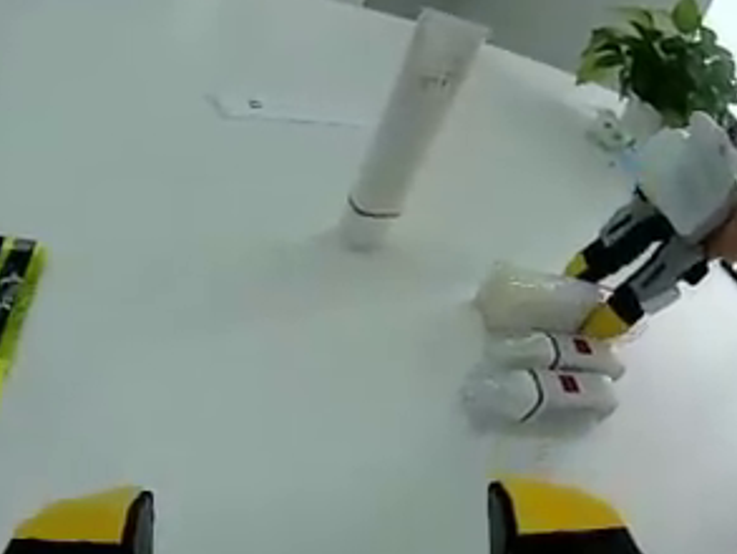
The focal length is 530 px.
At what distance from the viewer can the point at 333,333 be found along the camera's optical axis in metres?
0.328

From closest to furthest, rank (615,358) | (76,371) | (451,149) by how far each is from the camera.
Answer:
(76,371), (615,358), (451,149)

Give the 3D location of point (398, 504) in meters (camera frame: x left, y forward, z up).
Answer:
(-0.017, 0.254, -0.116)

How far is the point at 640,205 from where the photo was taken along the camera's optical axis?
1.351 ft

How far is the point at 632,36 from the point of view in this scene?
932 millimetres

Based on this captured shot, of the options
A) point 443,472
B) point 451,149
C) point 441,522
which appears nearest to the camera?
point 441,522

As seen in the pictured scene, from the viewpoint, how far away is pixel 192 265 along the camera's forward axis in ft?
1.059

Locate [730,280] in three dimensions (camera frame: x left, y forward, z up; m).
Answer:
(-0.604, 0.735, -0.014)

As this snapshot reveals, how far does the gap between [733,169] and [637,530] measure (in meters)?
0.248

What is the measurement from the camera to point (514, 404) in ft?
1.034

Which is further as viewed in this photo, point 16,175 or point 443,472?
point 16,175

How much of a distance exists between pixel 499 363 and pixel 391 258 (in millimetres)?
116

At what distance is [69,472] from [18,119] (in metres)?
0.316

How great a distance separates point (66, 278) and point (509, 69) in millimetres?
1167

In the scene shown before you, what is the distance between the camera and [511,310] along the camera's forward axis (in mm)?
389

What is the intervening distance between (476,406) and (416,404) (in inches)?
1.70

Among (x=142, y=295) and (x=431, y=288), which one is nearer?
(x=142, y=295)

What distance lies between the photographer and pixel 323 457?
0.852 feet

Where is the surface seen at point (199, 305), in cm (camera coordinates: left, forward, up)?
(9.8, 30.2, -1.8)

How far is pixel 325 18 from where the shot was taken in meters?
0.908

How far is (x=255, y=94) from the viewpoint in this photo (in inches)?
21.42

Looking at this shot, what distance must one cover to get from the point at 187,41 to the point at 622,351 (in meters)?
0.606

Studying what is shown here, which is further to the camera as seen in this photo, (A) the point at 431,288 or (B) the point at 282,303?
(A) the point at 431,288
